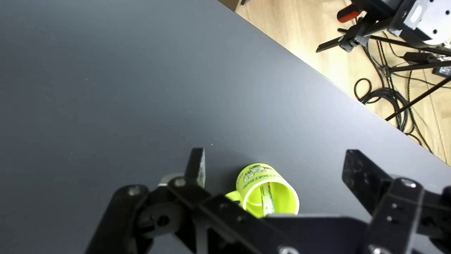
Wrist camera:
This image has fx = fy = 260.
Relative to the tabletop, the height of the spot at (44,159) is 0.0 centimeters.
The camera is 46.0 centimeters above the tabletop.
